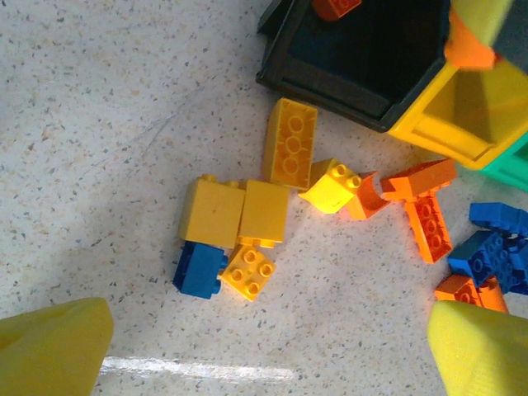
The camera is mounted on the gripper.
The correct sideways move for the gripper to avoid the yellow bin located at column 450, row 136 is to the left.
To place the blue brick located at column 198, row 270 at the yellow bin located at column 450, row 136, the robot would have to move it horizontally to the right in the image.
